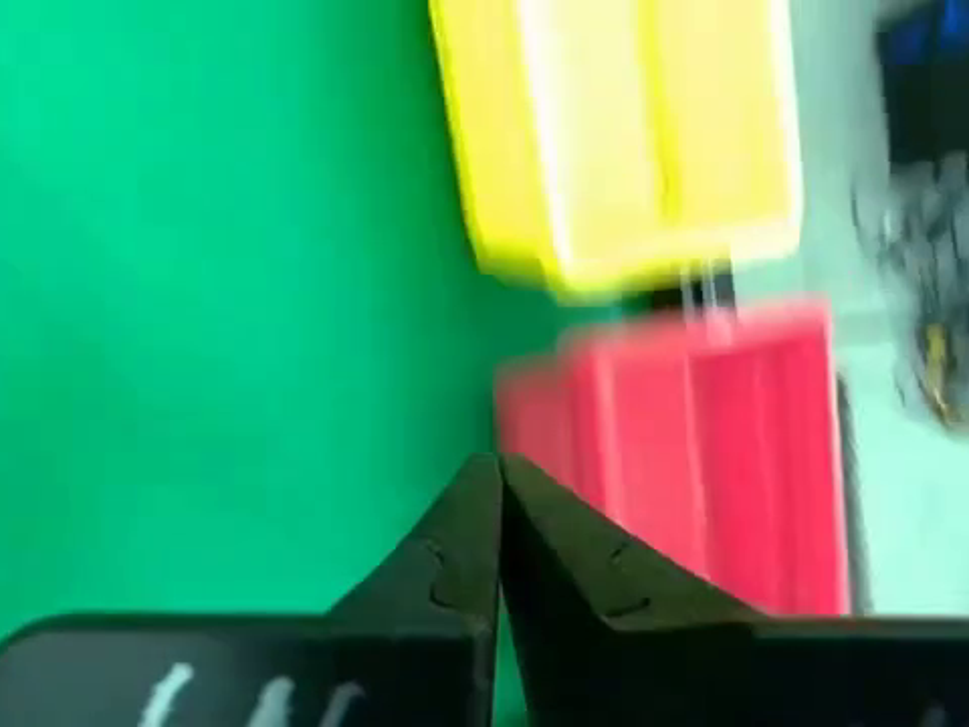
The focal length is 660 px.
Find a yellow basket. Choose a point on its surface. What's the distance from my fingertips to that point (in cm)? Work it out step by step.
Where the fingertips would meet: pixel (496, 477), depth ≈ 10.9 cm
Yellow basket: pixel (622, 97), depth ≈ 26.3 cm
Forward = object depth − fingertip depth = 26.3 − 10.9 = 15.4 cm
Right of the fingertips ≈ 6.6 cm
Down from the fingertips ≈ -12.6 cm
Straight-line distance = √(forward² + right² + down²) = √(15.4² + 6.6² + (-12.6)²) = 21.0 cm
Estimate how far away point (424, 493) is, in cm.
23.6
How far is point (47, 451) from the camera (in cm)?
17.8
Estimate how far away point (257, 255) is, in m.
0.204
